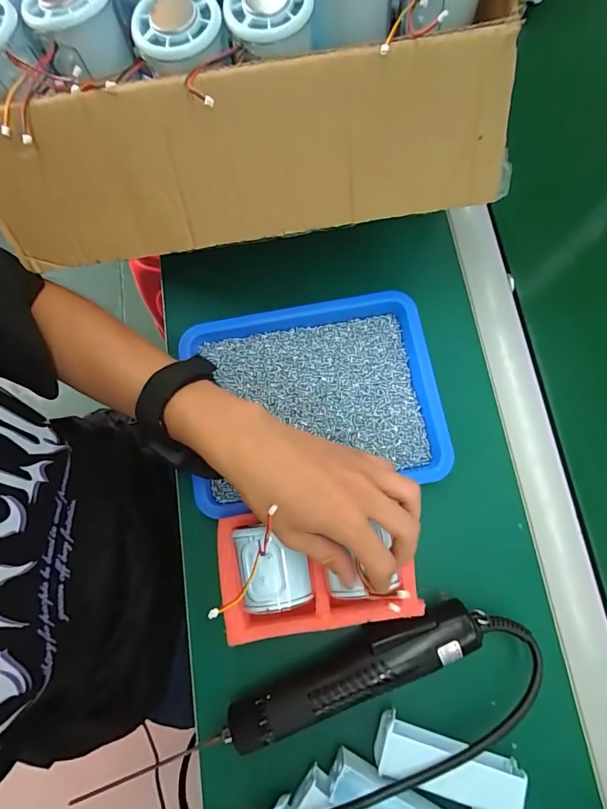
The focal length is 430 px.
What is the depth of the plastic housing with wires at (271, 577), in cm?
30.8
